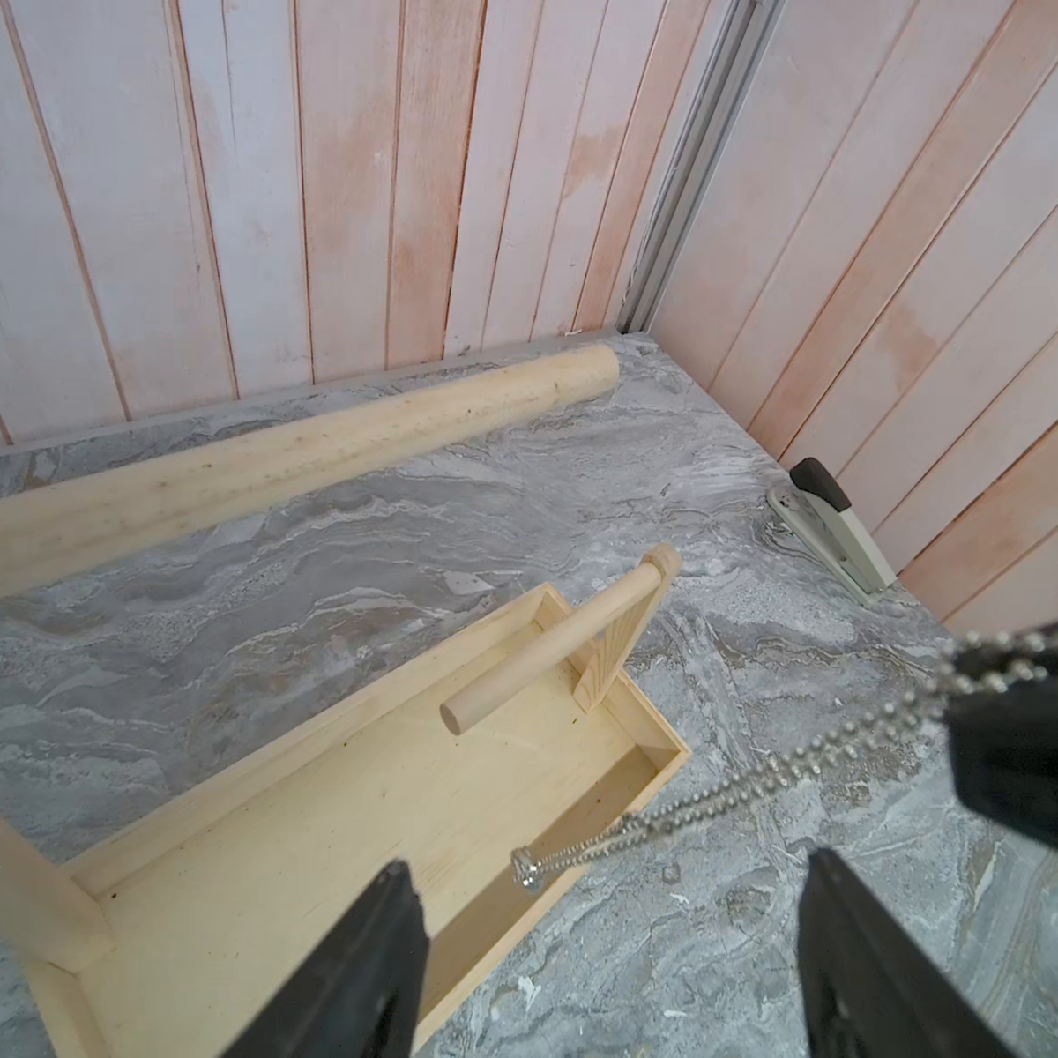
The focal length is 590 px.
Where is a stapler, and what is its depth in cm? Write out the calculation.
Pixel: (815, 509)
Edge pixels: (791, 480), (886, 587)
Apparent size = sqrt((886 - 791)**2 + (587 - 480)**2) = 143 px
Actual size ~ 13.5 cm
Distance from the camera = focal length * actual size / apparent size = 590 * 13.5 / 143 = 55.7 cm
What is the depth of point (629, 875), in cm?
35.9
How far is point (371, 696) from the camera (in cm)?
33.2
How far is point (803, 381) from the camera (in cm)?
67.4
